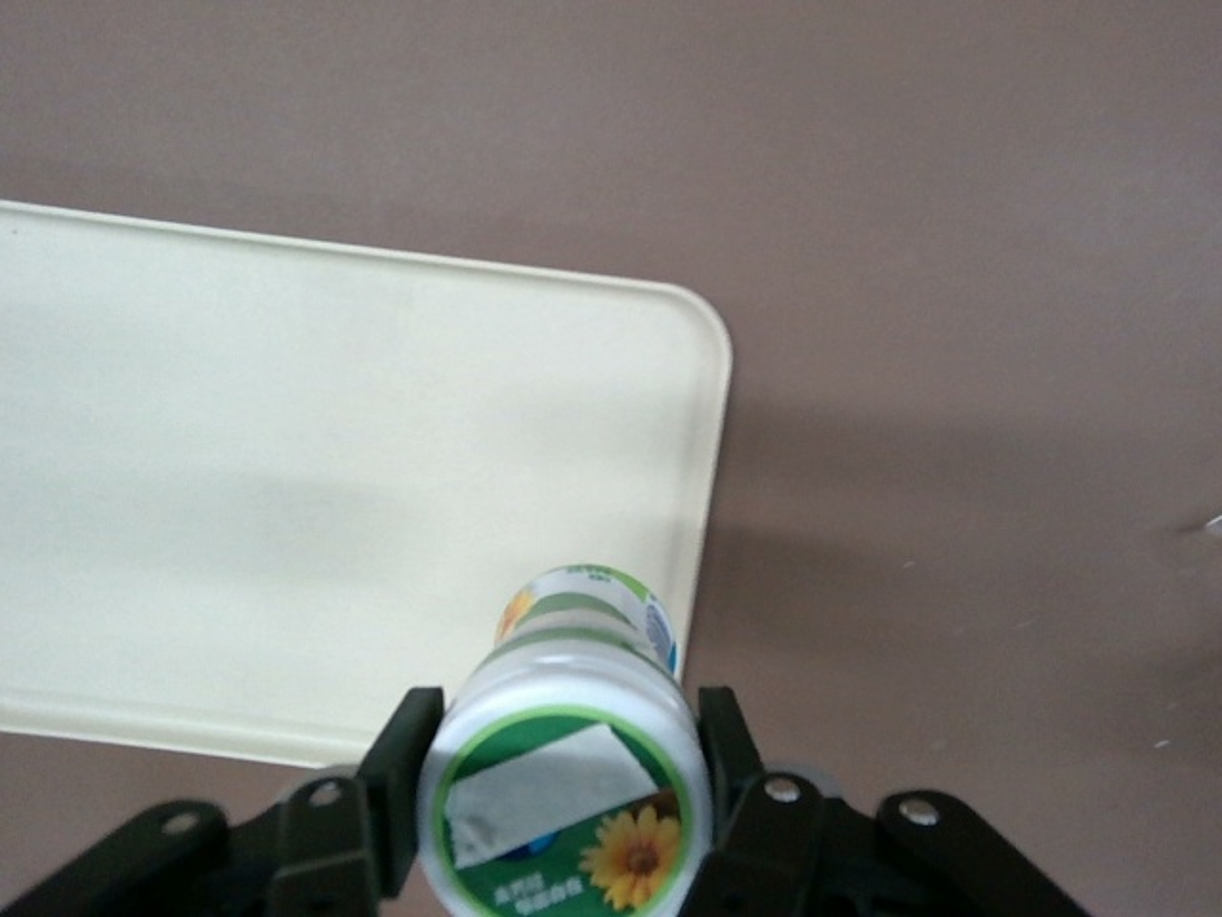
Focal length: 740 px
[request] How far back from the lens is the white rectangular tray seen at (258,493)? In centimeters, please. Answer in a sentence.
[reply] Seen from the camera, the white rectangular tray seen at (258,493) lies at a depth of 35.9 cm.
